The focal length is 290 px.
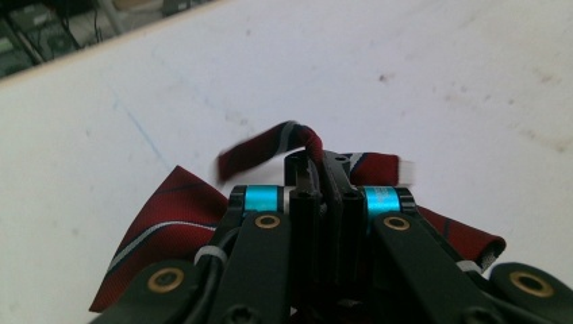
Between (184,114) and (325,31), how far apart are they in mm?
168

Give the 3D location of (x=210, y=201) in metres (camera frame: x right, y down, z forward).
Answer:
(-0.034, 0.017, 0.129)

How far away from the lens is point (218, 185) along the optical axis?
0.180m

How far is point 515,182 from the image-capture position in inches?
6.38

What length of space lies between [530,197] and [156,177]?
21.7 cm

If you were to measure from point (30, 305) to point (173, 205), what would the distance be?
94mm

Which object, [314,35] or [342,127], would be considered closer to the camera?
[342,127]

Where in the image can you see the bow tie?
(176, 216)

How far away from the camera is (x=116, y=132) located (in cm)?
22.3

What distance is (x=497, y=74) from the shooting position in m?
0.226

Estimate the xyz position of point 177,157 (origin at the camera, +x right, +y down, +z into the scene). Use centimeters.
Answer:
(-7.4, -0.3, 19.9)

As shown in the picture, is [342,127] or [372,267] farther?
[342,127]

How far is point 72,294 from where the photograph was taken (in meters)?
0.143

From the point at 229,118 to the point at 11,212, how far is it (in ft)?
0.488

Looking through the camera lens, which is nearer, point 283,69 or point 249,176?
point 249,176

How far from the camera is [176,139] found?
0.693 ft

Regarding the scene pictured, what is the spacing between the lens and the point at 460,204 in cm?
15.7

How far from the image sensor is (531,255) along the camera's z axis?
135 millimetres
